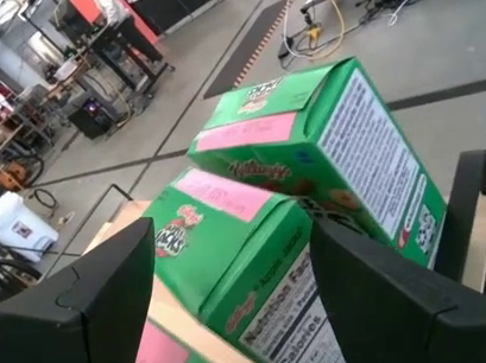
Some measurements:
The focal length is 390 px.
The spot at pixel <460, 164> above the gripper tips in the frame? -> yes
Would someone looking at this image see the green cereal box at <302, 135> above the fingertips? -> yes
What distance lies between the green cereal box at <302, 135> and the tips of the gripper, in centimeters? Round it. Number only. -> 4
